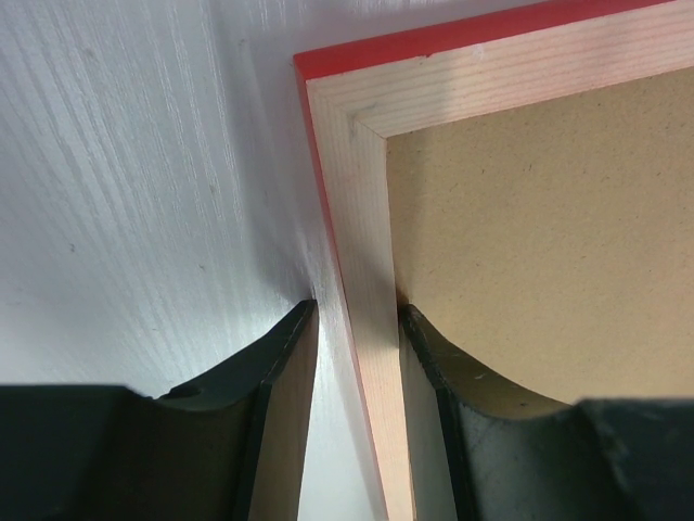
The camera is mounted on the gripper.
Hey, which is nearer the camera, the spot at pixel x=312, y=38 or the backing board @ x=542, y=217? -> spot at pixel x=312, y=38
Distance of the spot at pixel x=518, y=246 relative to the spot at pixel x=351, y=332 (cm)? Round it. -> 6
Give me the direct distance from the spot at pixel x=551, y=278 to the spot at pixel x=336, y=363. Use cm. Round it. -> 9
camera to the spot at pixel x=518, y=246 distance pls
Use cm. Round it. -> 14
